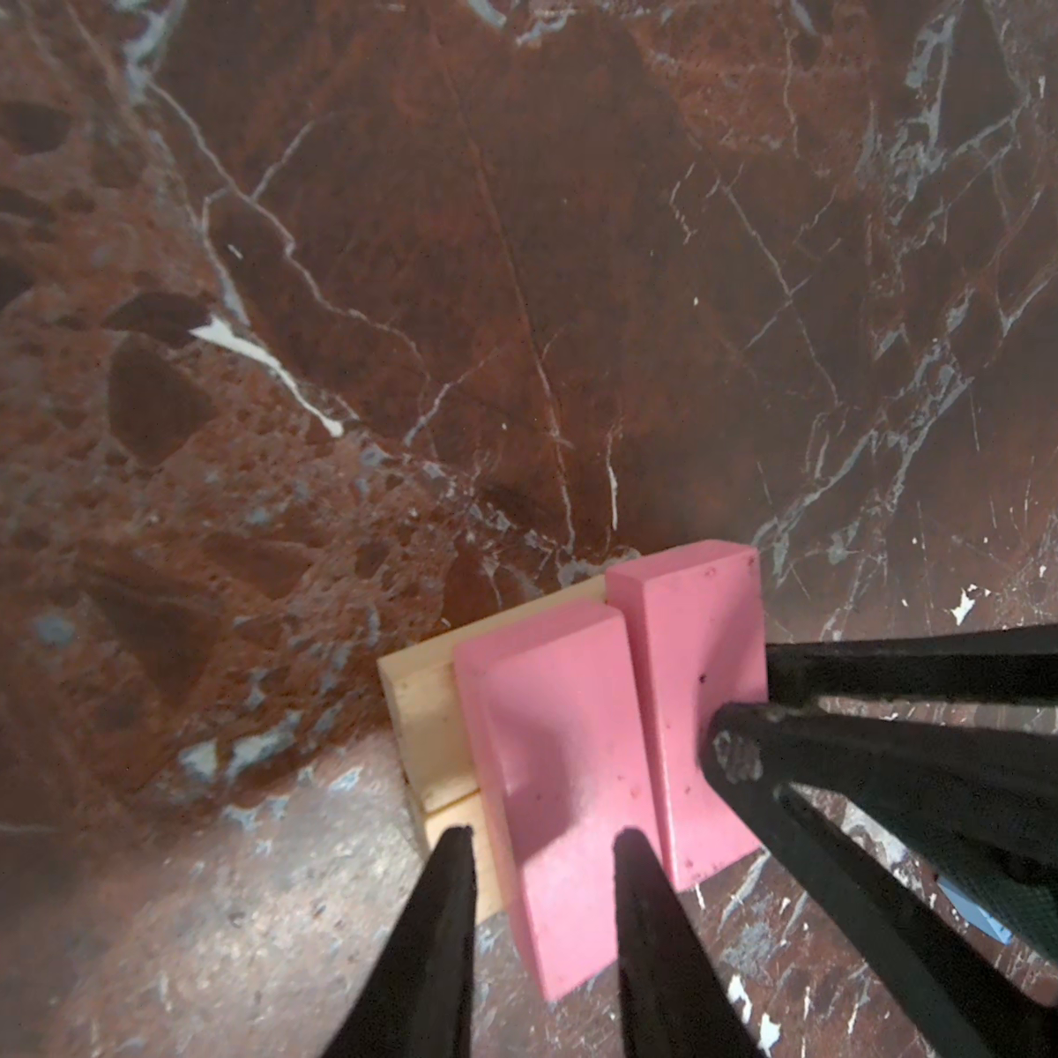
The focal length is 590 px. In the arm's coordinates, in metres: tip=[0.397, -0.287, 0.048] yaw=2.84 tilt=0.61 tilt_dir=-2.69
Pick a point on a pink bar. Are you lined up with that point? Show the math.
Pink bar: pixel (547, 692)
Going straight down, the gripper lands at: (529, 846)
Error right in the picture ≈ 0.003 m
Error up in the picture ≈ 0.025 m
Picture right, in the arm's axes = (cos(yaw), sin(yaw)) = (cos(2.84), sin(2.84)) = (-0.955, 0.297)
Picture up, in the arm's axes = (-sin(yaw), cos(yaw)) = (-0.297, -0.955)
Move = error right × picture right + error up × picture up = 0.003 × (-0.955, 0.297) + 0.025 × (-0.297, -0.955) = (-0.010, -0.023) m
New position = tip + move = (0.397, -0.287) + (-0.010, -0.023) = (0.387, -0.310) m
Length of the move = √((-0.010)² + (-0.023)²) = 0.025 m
Lined up (within 0.02 m)? 0.025 ≥ 0.02, so no
